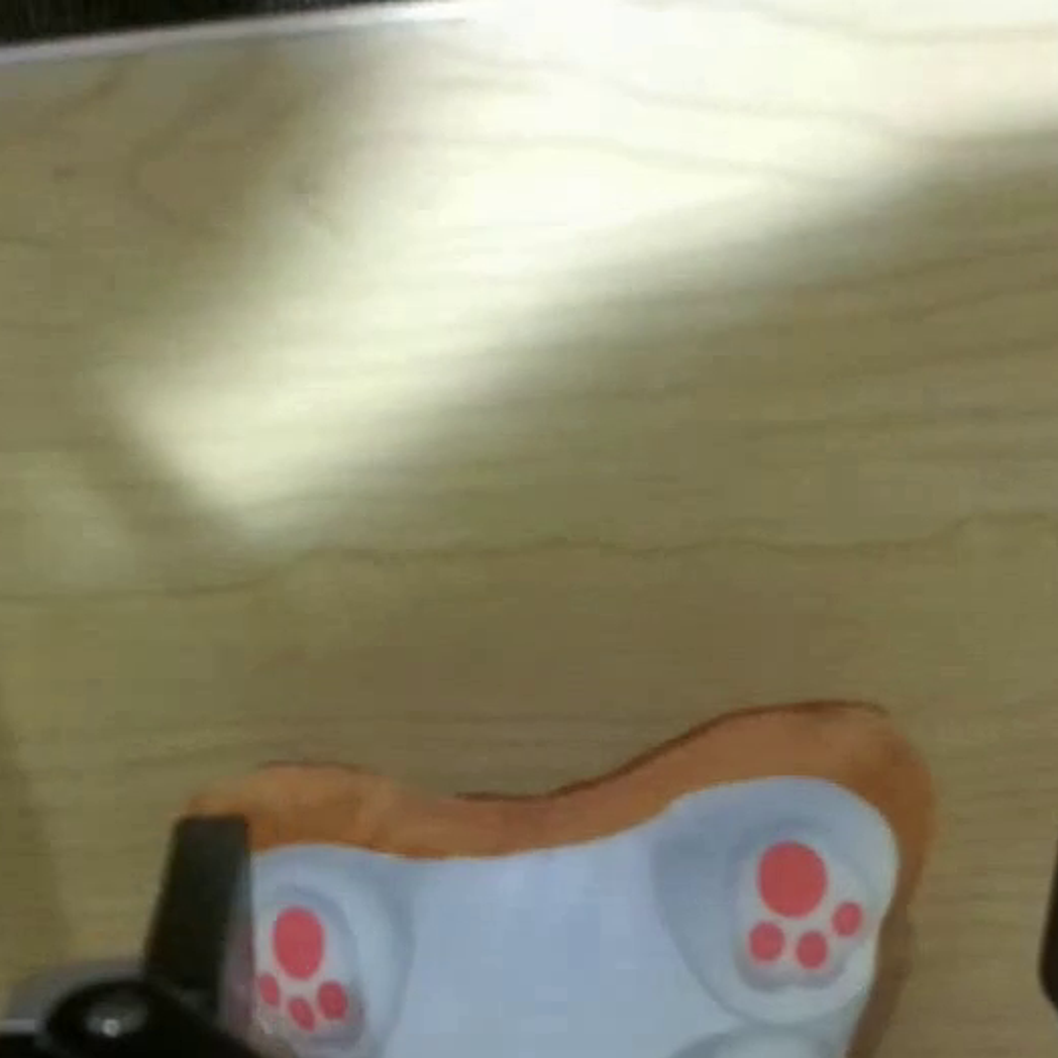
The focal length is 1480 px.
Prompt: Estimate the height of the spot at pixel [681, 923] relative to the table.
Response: 5.0cm

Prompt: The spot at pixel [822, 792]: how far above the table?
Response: 4.2cm

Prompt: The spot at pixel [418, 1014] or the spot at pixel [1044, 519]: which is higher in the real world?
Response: the spot at pixel [418, 1014]

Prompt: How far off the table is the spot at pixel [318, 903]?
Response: 4.8cm

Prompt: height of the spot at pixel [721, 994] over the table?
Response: 5.4cm

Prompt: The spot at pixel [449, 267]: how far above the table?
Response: 0.0cm

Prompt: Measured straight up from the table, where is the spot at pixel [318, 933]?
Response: 5.0cm

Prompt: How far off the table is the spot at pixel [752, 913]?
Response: 4.9cm

